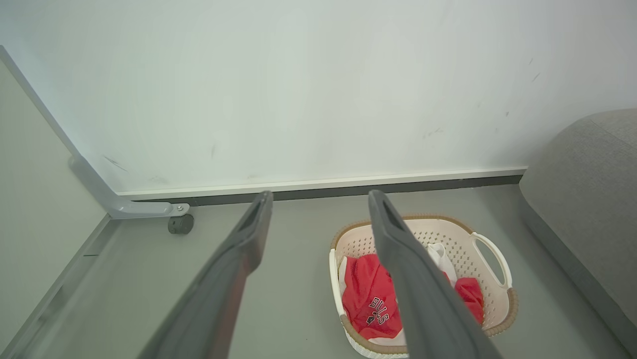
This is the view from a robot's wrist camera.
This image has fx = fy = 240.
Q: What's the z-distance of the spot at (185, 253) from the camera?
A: 0.596 m or so.
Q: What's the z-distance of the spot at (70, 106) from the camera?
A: 0.494 m or so.
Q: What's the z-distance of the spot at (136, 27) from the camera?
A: 0.418 m or so.
